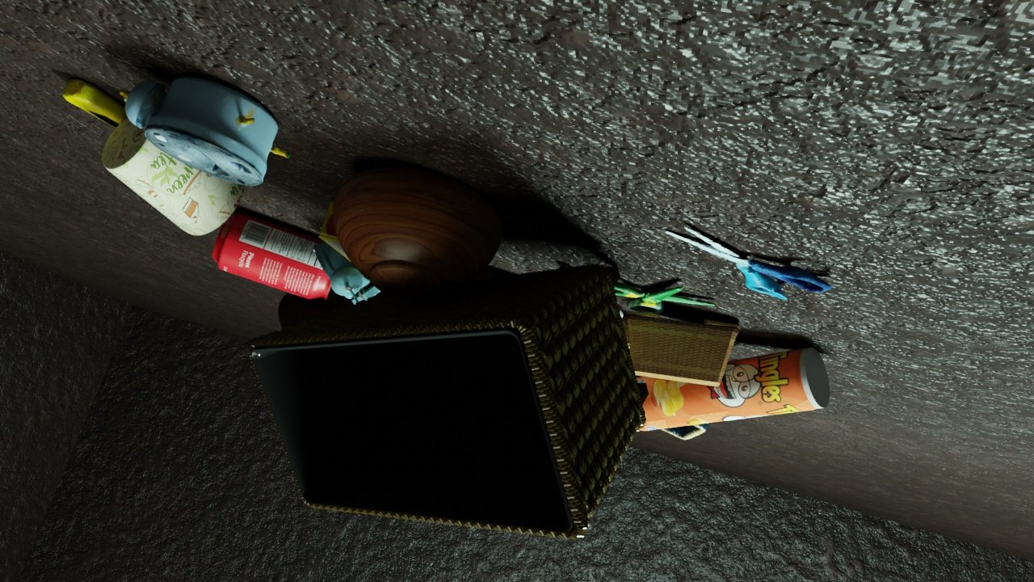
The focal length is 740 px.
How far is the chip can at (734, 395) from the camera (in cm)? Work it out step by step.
Edges: (643, 401), (828, 377)
True size parallel to the image plane: about 20.2 cm
Apparent size = sqrt((828 - 643)^2 + (401 - 377)^2) = 187 px
Depth = focal length * true size / apparent size = 740 * 20.2 / 187 = 79.9 cm
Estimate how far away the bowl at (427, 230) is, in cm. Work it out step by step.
Edges: (333, 229), (502, 229)
True size parallel to the image plane: about 14.4 cm
Apparent size = 502 - 333 = 169 px
Depth = focal length * true size / apparent size = 740 * 14.4 / 169 = 63.1 cm
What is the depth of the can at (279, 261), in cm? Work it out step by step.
Edges: (215, 242), (330, 282)
True size parallel to the image plane: about 15.1 cm
Apparent size = sqrt((330 - 215)^2 + (282 - 242)^2) = 122 px
Depth = focal length * true size / apparent size = 740 * 15.1 / 122 = 91.6 cm
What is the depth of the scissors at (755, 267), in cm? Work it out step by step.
Edges: (665, 232), (823, 292)
True size parallel to the image plane: about 12.6 cm
Apparent size = sqrt((823 - 665)^2 + (292 - 232)^2) = 169 px
Depth = focal length * true size / apparent size = 740 * 12.6 / 169 = 55.2 cm
